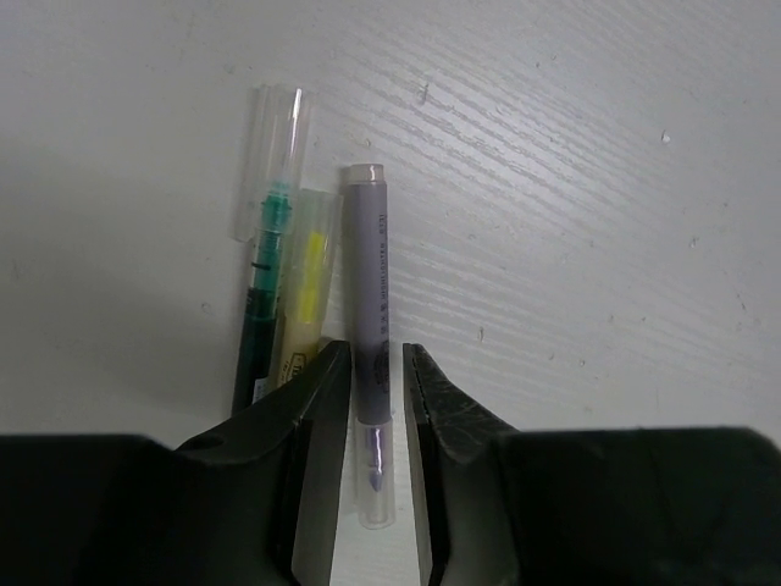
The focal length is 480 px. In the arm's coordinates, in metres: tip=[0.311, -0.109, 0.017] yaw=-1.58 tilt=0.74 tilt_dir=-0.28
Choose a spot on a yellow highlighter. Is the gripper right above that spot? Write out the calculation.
Yellow highlighter: pixel (319, 210)
Where the gripper would land: (374, 351)
Error right in the picture ≈ -0.015 m
Error up in the picture ≈ 0.043 m
Picture right, in the arm's axes = (cos(yaw), sin(yaw)) = (cos(-1.58), sin(-1.58)) = (-0.009, -1.000)
Picture up, in the arm's axes = (-sin(yaw), cos(yaw)) = (1.000, -0.009)
Move = error right · picture right + error up · picture up = -0.015 · (-0.009, -1.000) + 0.043 · (1.000, -0.009) = (0.043, 0.015) m
Target = tip + move = (0.311, -0.109) + (0.043, 0.015) = (0.354, -0.094) m
Distance to move = √(0.043² + 0.015²) = 0.046 m
Lined up (within 0.02 m)? 0.046 ≥ 0.02, so no
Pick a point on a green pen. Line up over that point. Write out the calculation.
Green pen: pixel (283, 109)
Where the gripper would land: (374, 351)
Error right in the picture ≈ -0.025 m
Error up in the picture ≈ 0.071 m
Picture right, in the arm's axes = (cos(yaw), sin(yaw)) = (cos(-1.58), sin(-1.58)) = (-0.009, -1.000)
Picture up, in the arm's axes = (-sin(yaw), cos(yaw)) = (1.000, -0.009)
Move = error right · picture right + error up · picture up = -0.025 · (-0.009, -1.000) + 0.071 · (1.000, -0.009) = (0.071, 0.024) m
Target = tip + move = (0.311, -0.109) + (0.071, 0.024) = (0.382, -0.085) m
Distance to move = √(0.071² + 0.024²) = 0.075 m
Lined up to begin with (within 0.02 m)? 0.075 ≥ 0.02, so no
